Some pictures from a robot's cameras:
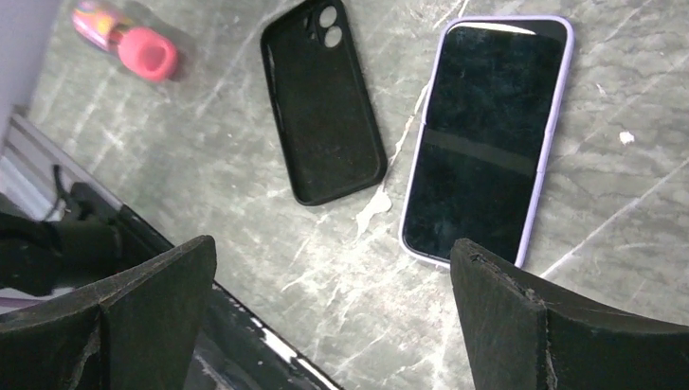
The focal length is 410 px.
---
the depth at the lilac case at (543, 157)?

About 22.2 cm.

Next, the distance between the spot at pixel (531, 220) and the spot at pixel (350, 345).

About 14.8 cm.

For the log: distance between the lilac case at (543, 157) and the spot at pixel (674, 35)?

About 8.7 cm.

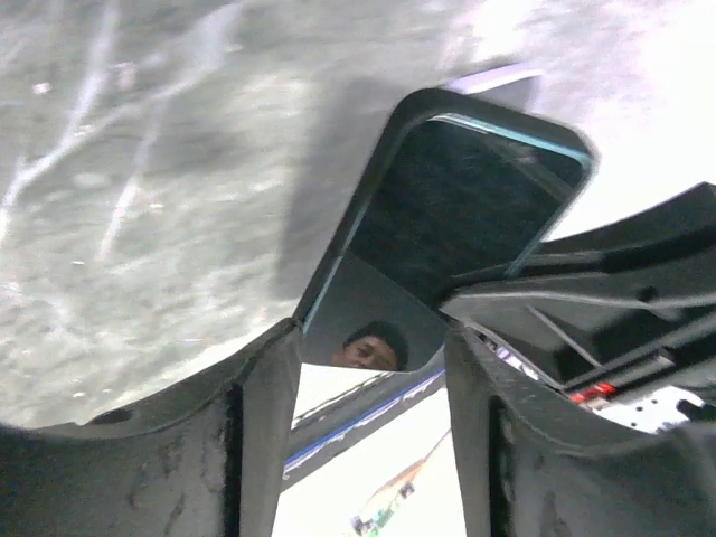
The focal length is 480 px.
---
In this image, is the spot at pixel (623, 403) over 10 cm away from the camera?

Yep.

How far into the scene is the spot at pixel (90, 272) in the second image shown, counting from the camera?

About 16.6 cm.

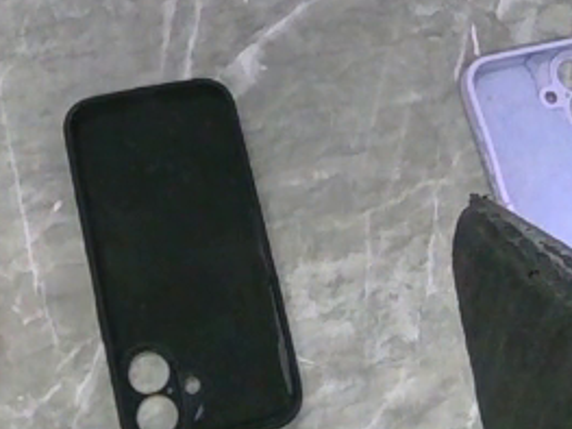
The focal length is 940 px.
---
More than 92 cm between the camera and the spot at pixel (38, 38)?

Nope.

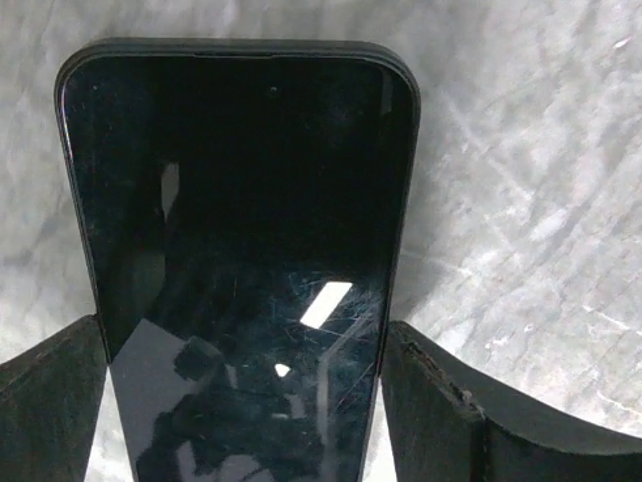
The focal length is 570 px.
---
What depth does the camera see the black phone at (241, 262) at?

About 13.2 cm.

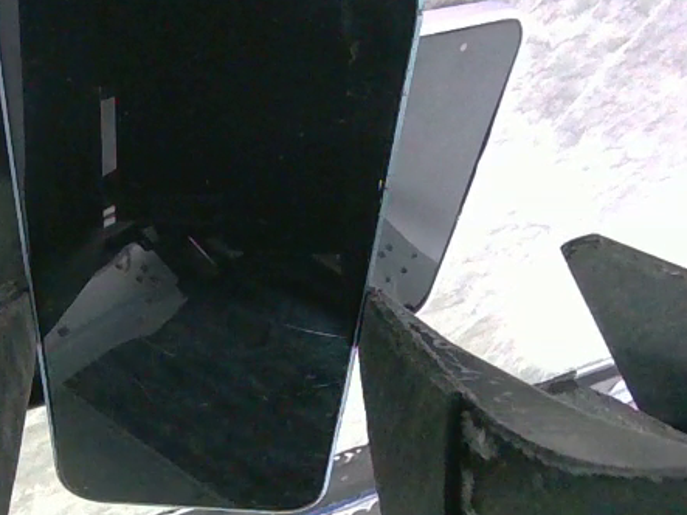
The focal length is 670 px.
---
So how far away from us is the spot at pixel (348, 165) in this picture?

About 12.9 cm.

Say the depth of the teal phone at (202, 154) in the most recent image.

About 12.3 cm.

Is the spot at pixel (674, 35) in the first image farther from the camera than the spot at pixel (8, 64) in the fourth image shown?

Yep.

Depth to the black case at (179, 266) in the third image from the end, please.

About 40.2 cm.

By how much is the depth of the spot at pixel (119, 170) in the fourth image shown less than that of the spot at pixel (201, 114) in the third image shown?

29.5 cm.

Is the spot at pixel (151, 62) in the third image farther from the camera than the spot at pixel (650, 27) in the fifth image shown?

Yep.

